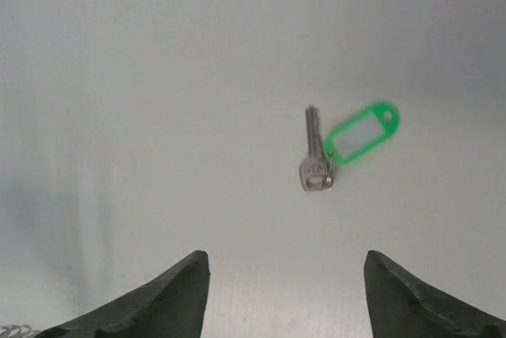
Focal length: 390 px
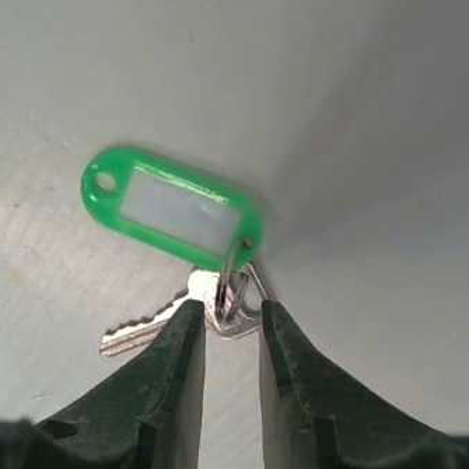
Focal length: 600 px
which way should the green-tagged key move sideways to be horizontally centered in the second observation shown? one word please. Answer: right
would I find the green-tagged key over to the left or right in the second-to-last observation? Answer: right
